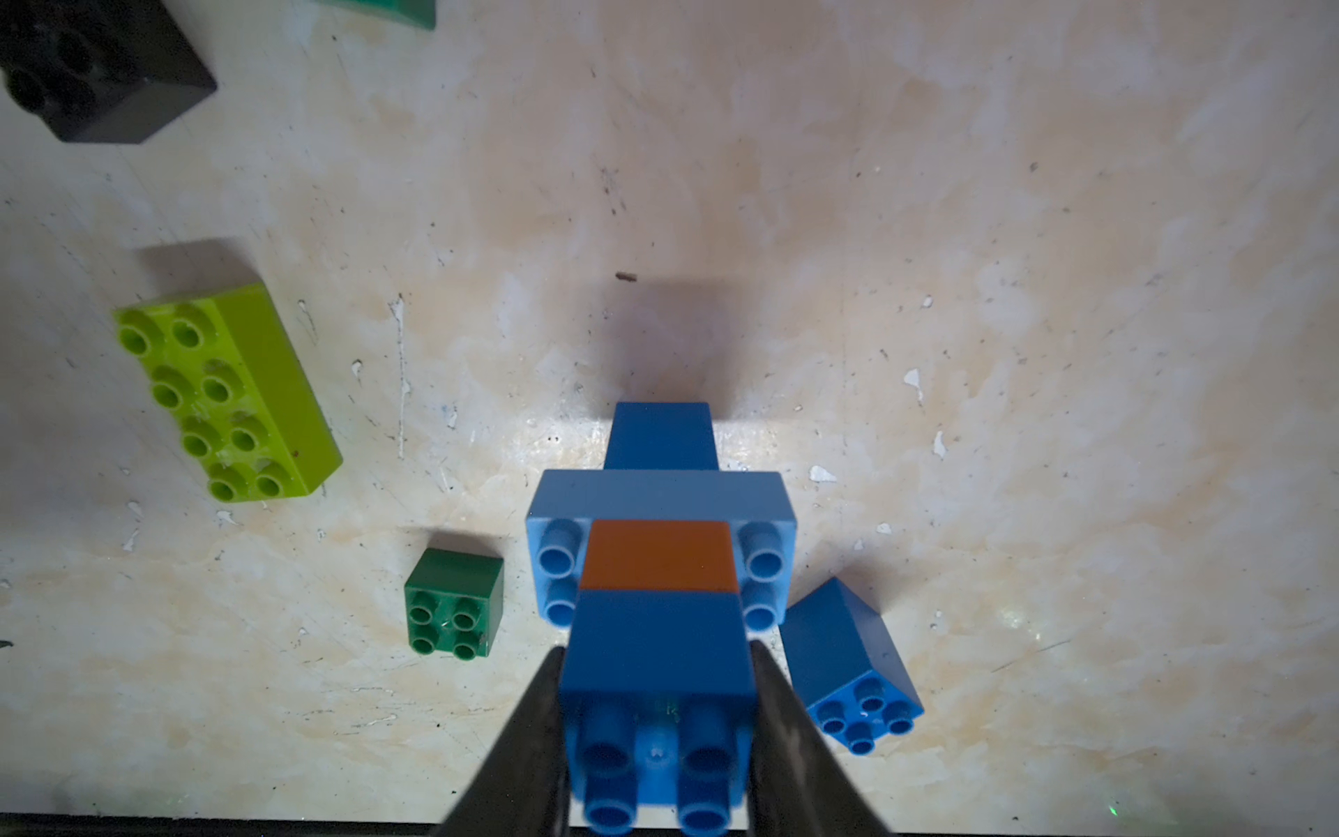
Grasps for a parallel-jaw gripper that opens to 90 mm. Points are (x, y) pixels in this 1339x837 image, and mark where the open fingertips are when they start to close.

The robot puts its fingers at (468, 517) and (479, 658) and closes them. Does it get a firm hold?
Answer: Yes

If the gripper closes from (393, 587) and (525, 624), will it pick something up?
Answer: Yes

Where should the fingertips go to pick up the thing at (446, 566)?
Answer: [[393, 581], [529, 602]]

